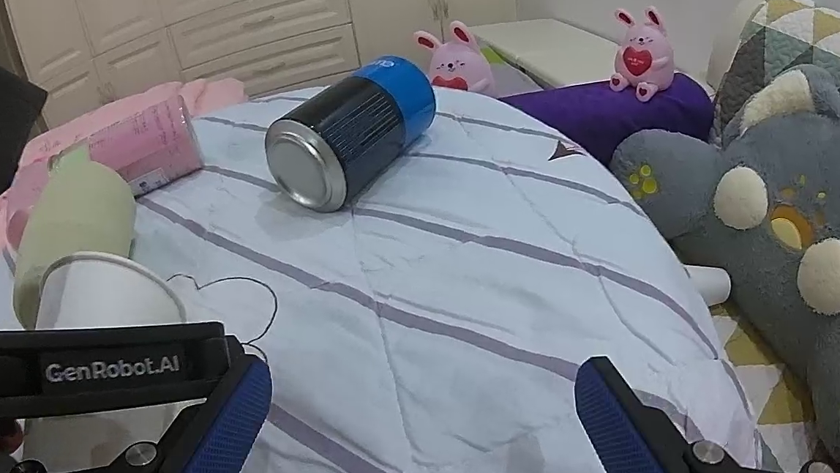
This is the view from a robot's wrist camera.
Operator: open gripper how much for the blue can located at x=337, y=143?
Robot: about 6.2 centimeters
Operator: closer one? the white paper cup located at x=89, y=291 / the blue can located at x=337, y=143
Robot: the white paper cup
